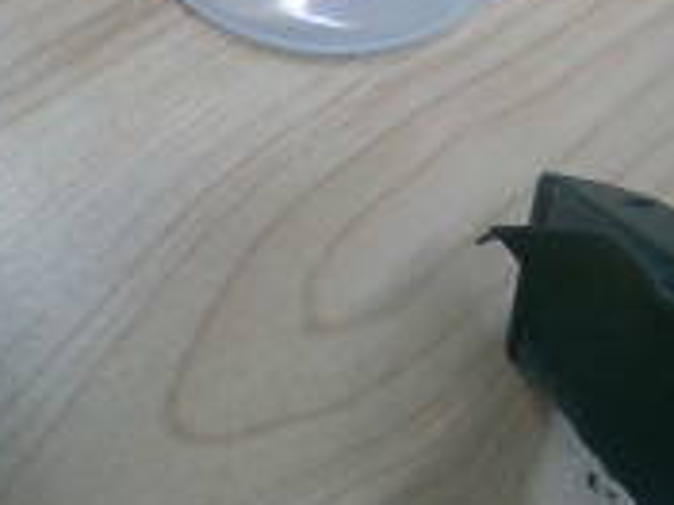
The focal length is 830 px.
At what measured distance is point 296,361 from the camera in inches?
4.12

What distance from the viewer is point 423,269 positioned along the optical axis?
114 mm

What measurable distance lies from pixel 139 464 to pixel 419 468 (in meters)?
0.03

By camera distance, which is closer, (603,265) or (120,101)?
(603,265)

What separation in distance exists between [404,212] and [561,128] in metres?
0.03

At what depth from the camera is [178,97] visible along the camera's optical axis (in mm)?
116

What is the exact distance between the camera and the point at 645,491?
0.282 ft

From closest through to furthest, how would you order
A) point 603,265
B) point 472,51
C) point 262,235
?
1. point 603,265
2. point 262,235
3. point 472,51

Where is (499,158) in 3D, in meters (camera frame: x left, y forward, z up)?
(-0.022, 0.124, 0.013)

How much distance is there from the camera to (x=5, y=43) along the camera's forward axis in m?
0.11

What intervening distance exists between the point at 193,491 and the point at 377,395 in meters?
0.03

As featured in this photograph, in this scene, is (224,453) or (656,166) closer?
(224,453)

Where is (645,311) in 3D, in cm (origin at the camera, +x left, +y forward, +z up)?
(-2.7, 8.4, -0.5)

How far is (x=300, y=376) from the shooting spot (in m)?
0.10

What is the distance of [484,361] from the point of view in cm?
11.1

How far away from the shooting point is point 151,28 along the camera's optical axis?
0.12 meters

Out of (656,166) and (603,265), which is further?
(656,166)

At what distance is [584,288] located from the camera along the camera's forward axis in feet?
0.30

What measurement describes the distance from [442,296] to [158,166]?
0.04 meters

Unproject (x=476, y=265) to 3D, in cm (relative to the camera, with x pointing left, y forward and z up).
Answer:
(-1.7, 11.6, -0.2)

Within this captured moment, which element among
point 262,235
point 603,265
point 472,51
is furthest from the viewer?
point 472,51

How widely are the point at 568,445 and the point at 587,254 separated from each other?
0.096 ft

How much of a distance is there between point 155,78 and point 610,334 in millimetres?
68
